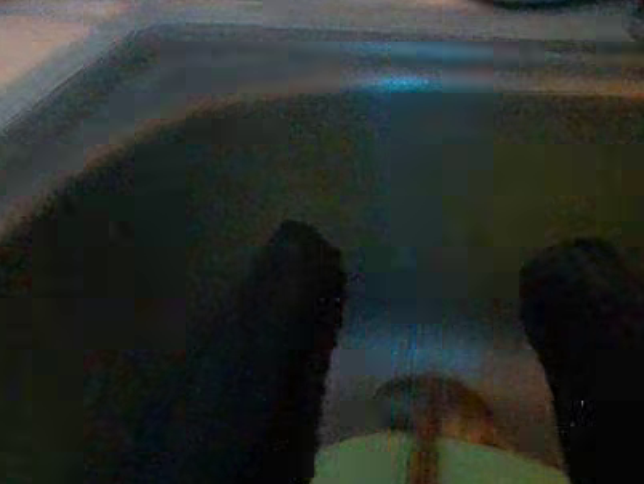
Could you figure out which of pixel x=607, y=68 and pixel x=249, y=343 is farther away?
=> Pixel x=607, y=68.
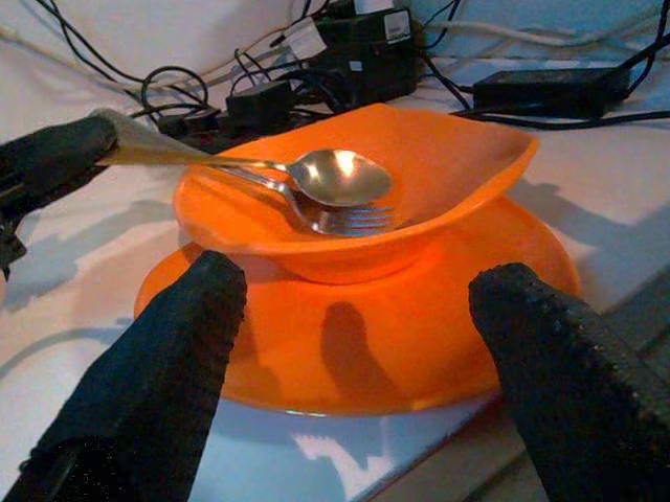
Could you figure out which of pixel x=285, y=365 and the fork @ x=345, y=219 is farther away?
=> The fork @ x=345, y=219.
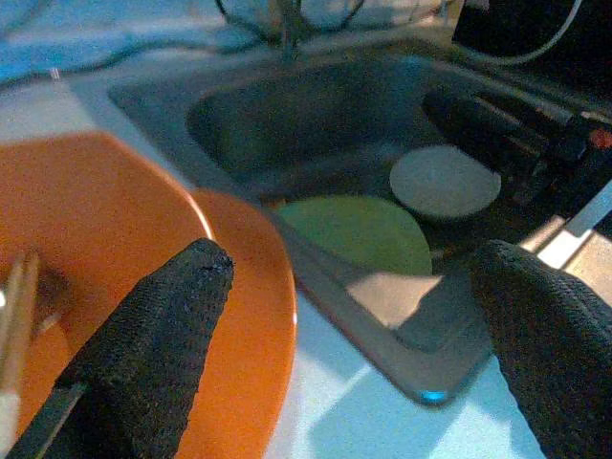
Could you figure out which of pixel x=543, y=408 and the utensil @ x=14, y=306 is farther away?
=> The utensil @ x=14, y=306.
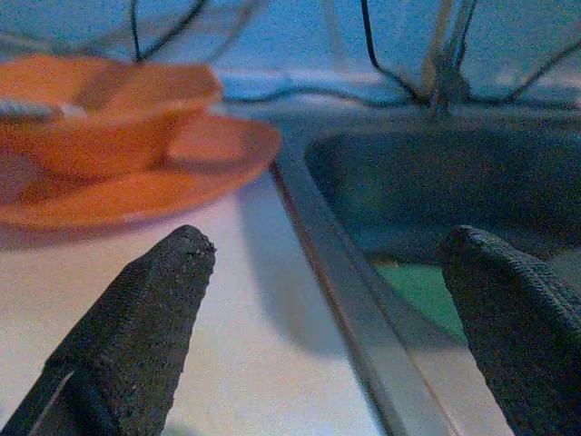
Could you figure out which of pixel x=327, y=60 and the orange plate @ x=209, y=160 is farther away?
=> Pixel x=327, y=60.
